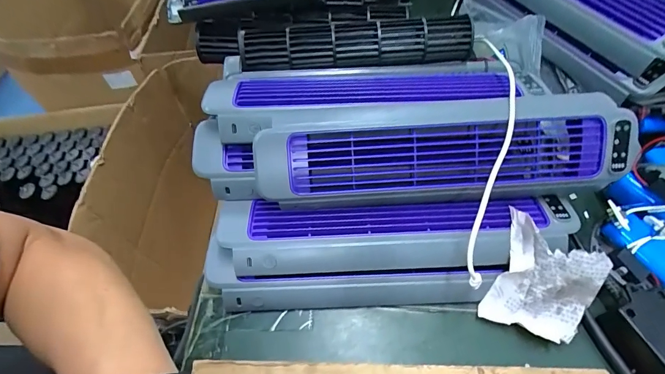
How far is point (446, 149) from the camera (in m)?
0.28
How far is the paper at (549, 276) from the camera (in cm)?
29.1
